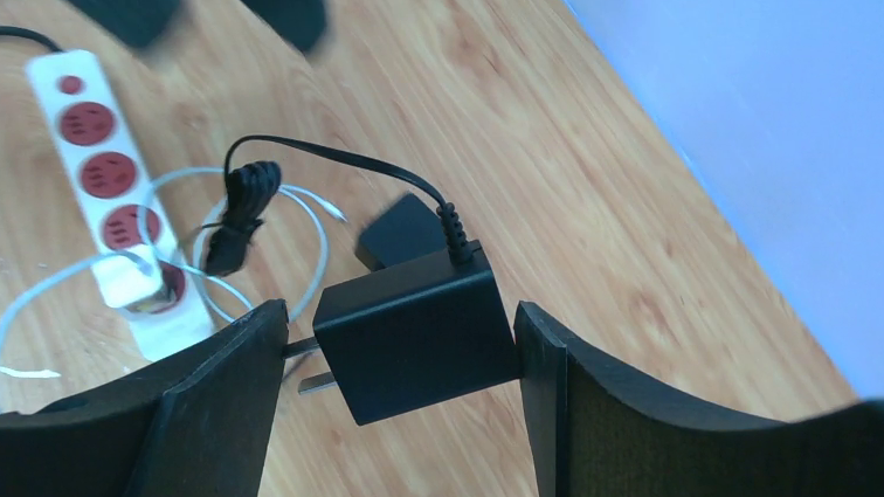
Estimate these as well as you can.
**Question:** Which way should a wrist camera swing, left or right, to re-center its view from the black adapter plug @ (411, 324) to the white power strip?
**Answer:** left

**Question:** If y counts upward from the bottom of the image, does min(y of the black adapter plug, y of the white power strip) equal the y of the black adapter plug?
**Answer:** yes

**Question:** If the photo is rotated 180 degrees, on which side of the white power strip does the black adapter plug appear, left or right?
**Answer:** left

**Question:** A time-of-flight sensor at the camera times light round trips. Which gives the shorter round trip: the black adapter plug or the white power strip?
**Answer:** the black adapter plug

